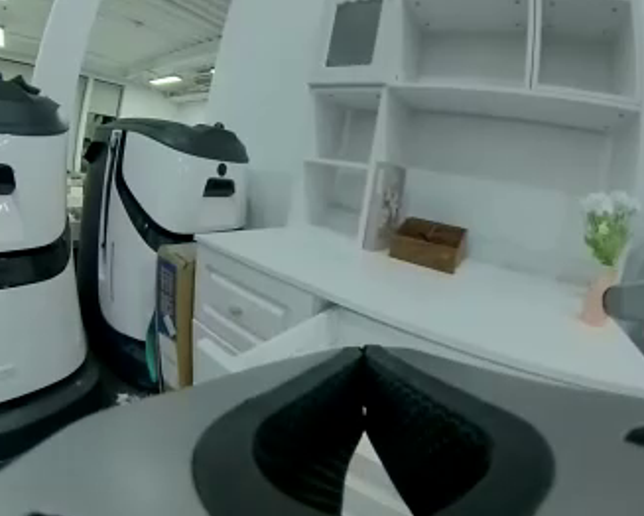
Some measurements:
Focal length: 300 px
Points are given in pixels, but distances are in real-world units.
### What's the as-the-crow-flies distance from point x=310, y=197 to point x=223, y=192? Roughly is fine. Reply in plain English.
Taking depth into account, point x=310, y=197 and point x=223, y=192 are 368 millimeters apart.

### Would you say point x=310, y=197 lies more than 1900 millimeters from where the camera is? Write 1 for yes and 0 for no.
0

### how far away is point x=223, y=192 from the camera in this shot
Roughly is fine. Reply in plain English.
From the lens, point x=223, y=192 is about 1152 millimeters away.

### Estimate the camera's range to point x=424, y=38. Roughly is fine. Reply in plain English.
From the lens, point x=424, y=38 is about 869 millimeters away.

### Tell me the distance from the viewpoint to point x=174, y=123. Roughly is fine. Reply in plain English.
Point x=174, y=123 appears at a camera distance of 995 millimeters.

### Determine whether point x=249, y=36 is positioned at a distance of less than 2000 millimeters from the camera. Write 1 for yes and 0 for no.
1

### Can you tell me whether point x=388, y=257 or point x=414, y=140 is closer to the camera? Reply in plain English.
Of point x=388, y=257 and point x=414, y=140, the camera is closer to point x=388, y=257.

